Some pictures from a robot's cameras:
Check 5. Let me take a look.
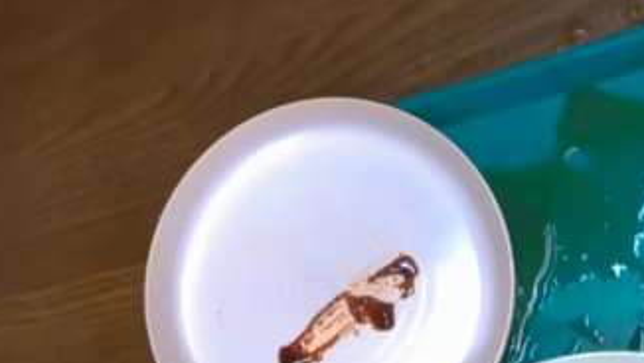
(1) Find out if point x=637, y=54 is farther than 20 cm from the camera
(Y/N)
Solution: Y.
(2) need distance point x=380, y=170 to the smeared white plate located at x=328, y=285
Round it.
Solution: 6 cm.
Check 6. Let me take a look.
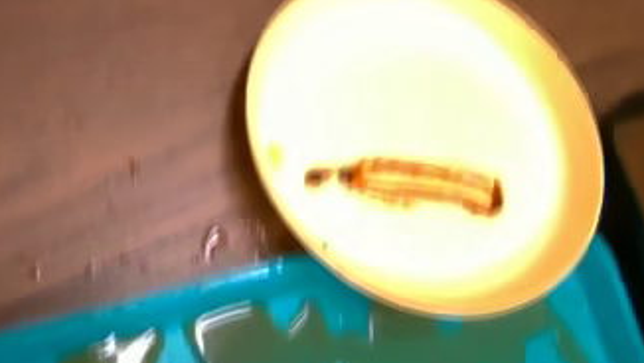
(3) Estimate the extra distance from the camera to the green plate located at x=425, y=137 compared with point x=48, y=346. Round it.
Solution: 8 cm.
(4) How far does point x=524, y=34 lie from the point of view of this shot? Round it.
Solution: 35 cm.
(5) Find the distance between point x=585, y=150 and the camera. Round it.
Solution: 35 cm.
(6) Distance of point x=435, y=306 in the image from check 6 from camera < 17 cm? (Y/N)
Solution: N.
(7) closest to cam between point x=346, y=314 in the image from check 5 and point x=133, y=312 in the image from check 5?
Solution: Point x=346, y=314 in the image from check 5.
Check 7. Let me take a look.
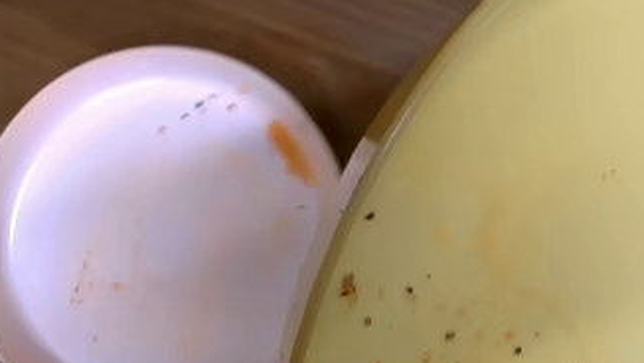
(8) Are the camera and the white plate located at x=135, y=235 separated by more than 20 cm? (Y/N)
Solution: Y.
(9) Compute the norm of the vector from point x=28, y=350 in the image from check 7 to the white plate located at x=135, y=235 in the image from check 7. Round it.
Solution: 8 cm.
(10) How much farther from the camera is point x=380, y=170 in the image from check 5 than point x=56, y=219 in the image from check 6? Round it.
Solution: 5 cm.
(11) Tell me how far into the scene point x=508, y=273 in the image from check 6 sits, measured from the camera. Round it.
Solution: 32 cm.
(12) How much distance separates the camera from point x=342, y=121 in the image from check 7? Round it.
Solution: 31 cm.
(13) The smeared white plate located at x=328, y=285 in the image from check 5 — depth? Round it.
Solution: 33 cm.
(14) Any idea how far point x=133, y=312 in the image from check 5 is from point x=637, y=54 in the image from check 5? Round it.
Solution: 31 cm.
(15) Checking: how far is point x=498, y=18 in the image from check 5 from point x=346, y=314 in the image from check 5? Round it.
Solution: 18 cm.
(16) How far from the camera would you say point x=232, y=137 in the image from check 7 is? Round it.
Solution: 31 cm.
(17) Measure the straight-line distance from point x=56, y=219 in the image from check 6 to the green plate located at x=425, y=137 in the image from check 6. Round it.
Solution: 19 cm.
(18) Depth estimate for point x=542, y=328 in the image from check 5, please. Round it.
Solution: 29 cm.
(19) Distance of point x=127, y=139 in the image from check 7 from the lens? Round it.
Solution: 31 cm.
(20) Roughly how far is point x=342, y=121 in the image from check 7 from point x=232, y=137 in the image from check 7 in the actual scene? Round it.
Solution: 5 cm.
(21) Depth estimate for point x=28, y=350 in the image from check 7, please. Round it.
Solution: 30 cm.
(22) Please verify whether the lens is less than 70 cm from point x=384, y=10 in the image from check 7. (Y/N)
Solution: Y.
